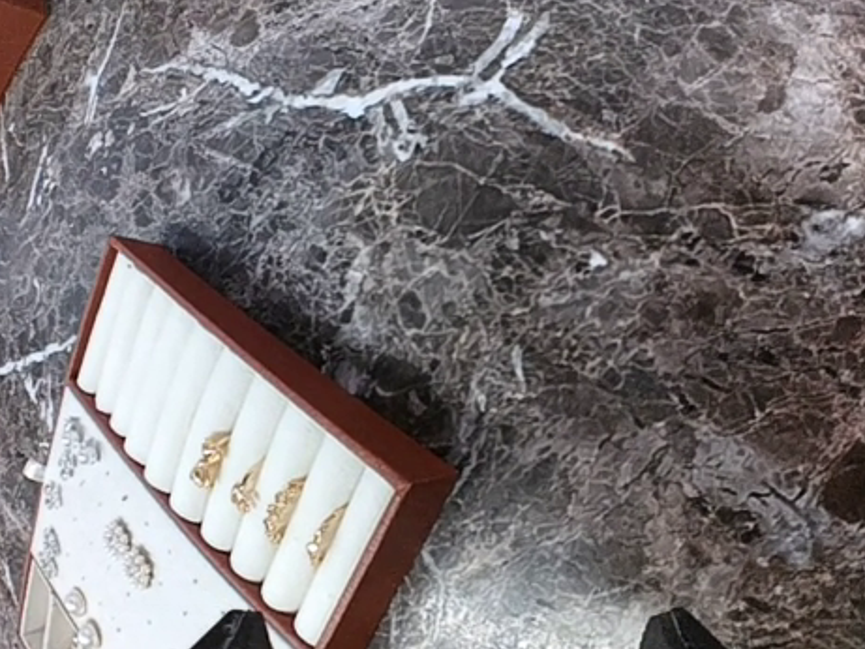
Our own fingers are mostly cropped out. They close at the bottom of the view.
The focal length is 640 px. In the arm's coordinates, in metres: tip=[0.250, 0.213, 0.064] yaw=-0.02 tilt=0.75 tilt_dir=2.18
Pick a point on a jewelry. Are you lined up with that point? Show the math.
Jewelry: at (286, 501)
Where the gripper would land if lowered vertically: (571, 567)
Error right in the picture ≈ -0.067 m
Error up in the picture ≈ 0.015 m
Picture right, in the arm's axes = (cos(yaw), sin(yaw)) = (cos(-0.02), sin(-0.02)) = (1.000, -0.020)
Picture up, in the arm's axes = (-sin(yaw), cos(yaw)) = (0.020, 1.000)
Move = error right × picture right + error up × picture up = -0.067 × (1.000, -0.020) + 0.015 × (0.020, 1.000) = (-0.067, 0.016) m
Target = tip + move = (0.250, 0.213) + (-0.067, 0.016) = (0.183, 0.229) m
Length of the move = √((-0.067)² + 0.016²) = 0.069 m
Lined up (within 0.02 m)? 0.069 ≥ 0.02, so no
